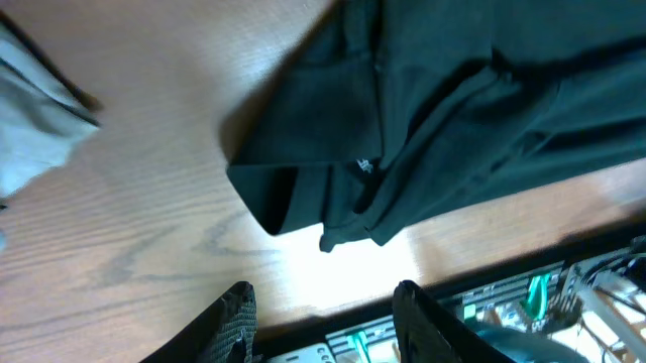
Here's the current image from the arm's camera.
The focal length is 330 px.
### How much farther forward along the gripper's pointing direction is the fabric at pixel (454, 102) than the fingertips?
Roughly 0.157 metres ahead of the tips.

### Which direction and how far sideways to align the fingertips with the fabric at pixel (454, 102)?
0.090 metres to the right or so.

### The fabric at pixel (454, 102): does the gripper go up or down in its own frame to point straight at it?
It's up in the gripper's frame.

